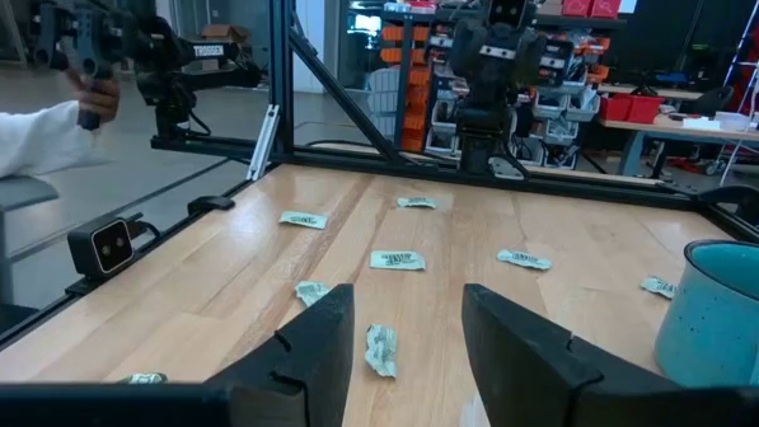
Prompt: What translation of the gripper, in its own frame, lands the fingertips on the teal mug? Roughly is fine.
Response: 226 millimetres to the right, 114 millimetres down, 138 millimetres forward

